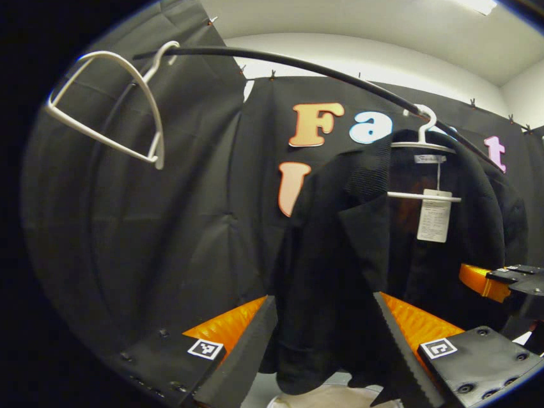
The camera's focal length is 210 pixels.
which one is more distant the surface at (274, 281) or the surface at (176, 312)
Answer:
surface at (176, 312)
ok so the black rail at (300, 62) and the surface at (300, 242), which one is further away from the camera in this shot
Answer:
surface at (300, 242)
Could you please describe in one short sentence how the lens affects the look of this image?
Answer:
The wide-angle lens bends straight lines into curves and darkens the corners.
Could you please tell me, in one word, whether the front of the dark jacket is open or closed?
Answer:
Open
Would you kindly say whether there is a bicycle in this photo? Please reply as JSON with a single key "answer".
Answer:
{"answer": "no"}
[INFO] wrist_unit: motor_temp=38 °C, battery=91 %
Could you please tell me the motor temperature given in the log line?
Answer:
38 °C
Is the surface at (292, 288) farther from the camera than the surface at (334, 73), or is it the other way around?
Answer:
surface at (292, 288)
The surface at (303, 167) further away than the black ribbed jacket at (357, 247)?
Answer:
Yep.
